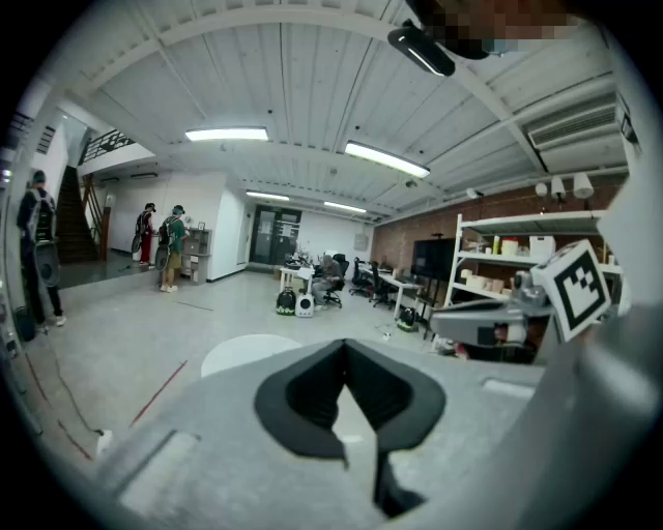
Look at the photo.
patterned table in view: 0
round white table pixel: <243, 353>
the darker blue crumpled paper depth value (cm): no darker blue crumpled paper in view
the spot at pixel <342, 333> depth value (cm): 219
